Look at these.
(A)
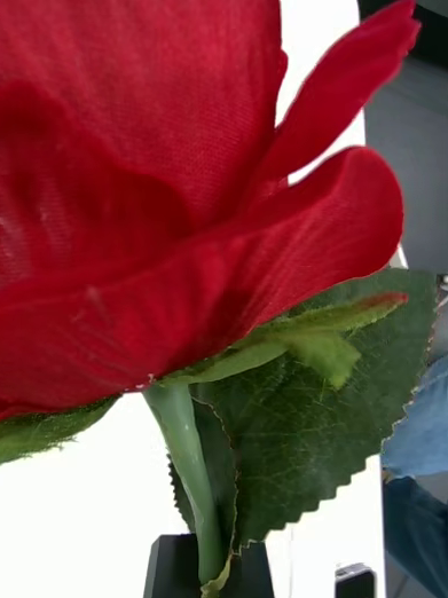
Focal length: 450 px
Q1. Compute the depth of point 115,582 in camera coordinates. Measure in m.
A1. 0.298 m

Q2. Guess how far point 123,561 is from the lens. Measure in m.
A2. 0.300 m

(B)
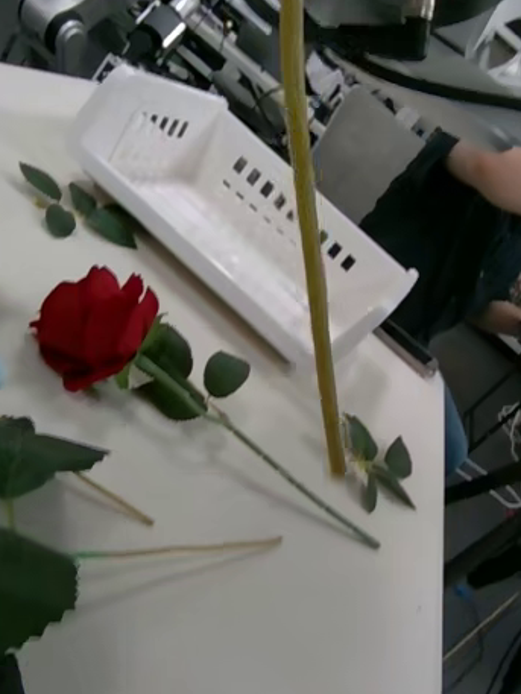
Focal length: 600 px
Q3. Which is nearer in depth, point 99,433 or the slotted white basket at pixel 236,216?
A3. point 99,433

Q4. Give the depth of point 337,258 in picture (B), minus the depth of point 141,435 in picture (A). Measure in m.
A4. 0.496 m

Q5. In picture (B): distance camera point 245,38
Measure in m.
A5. 2.781 m

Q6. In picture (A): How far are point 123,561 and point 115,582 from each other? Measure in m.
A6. 0.015 m

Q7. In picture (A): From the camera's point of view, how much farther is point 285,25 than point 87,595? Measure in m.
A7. 0.069 m

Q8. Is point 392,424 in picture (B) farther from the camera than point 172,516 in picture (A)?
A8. yes

